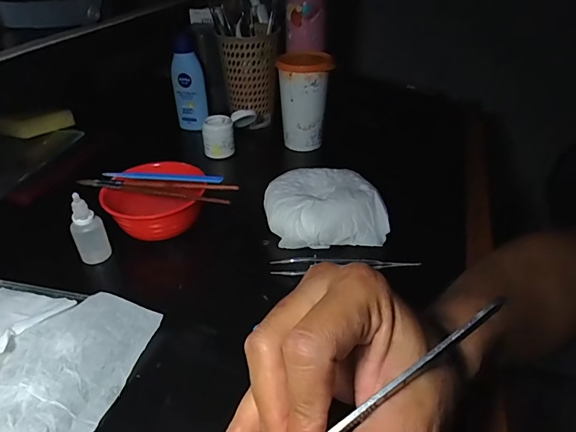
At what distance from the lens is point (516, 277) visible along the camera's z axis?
301mm

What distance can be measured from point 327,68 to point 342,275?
0.43 meters

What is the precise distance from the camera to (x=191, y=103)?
2.131ft

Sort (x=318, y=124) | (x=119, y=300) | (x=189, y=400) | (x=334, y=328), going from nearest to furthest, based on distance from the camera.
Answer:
(x=334, y=328)
(x=189, y=400)
(x=119, y=300)
(x=318, y=124)

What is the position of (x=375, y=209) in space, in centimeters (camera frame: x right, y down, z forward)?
(8.9, -0.7, 44.0)

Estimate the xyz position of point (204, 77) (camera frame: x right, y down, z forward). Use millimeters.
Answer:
(-133, -220, 661)

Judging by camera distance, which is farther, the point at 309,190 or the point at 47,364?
the point at 309,190

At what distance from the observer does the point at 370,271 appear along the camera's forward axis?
0.19 m

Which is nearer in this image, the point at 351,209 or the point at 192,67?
the point at 351,209

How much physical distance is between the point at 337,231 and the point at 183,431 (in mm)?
225

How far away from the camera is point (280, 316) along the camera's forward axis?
0.625 ft

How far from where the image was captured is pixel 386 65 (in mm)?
1015

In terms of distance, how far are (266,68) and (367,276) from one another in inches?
20.00

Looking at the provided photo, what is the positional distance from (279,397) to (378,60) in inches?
36.94

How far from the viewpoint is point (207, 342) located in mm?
340

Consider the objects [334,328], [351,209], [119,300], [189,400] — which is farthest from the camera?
[351,209]

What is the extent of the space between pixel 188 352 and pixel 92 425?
0.271 ft

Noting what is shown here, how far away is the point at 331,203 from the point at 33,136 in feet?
1.58

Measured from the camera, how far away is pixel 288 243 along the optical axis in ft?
1.42

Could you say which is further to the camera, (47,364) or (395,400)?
(47,364)

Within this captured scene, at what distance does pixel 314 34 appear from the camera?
2.073 feet

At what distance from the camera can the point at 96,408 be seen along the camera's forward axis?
29.2 cm

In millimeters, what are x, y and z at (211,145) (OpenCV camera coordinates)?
(-109, -100, 587)
